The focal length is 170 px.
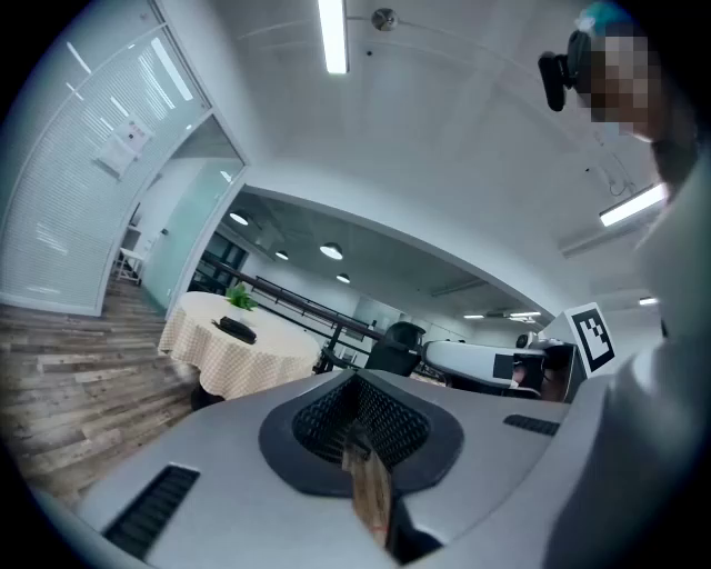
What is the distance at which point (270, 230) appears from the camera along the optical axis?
16.289 ft

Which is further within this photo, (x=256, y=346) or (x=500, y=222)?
(x=500, y=222)

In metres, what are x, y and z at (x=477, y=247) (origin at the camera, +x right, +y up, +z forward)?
(1.516, 0.473, 1.768)

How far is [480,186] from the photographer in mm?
1876

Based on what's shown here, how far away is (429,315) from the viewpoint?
6627mm

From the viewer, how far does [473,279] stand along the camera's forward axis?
4.599 m

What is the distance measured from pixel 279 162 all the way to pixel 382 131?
1.642 m

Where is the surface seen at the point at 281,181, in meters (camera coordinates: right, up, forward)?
(-0.975, 1.415, 1.970)

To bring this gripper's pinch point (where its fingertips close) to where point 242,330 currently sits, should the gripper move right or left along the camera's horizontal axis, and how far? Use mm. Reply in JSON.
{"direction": "left", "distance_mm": 529}

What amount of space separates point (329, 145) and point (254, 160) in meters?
1.112

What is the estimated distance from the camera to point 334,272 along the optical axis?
6.919m

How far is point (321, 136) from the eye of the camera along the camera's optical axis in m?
2.111

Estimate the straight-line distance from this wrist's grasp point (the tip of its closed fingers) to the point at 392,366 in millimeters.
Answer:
934

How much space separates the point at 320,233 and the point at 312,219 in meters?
0.767

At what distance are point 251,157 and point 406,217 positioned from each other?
2.258 meters

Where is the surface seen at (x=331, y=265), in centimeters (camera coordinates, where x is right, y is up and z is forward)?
(-89.9, 84.6, 681.0)

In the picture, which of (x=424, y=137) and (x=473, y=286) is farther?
(x=473, y=286)

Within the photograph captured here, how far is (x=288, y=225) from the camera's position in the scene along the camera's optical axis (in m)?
5.807

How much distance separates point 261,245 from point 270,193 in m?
3.366

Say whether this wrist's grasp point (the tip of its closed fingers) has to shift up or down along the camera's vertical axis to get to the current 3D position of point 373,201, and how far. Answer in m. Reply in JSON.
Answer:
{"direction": "up", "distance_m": 1.063}

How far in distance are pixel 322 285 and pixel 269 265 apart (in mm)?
2630

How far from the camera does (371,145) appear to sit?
2024 mm

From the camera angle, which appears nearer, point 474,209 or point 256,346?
point 256,346

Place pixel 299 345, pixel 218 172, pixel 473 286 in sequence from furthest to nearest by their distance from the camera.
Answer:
pixel 473 286, pixel 218 172, pixel 299 345

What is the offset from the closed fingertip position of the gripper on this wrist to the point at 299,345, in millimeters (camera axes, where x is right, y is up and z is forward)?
(-352, -326, 901)

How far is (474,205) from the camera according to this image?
184.5 cm

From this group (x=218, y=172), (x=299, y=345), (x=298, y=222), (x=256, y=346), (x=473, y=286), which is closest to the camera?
(x=256, y=346)
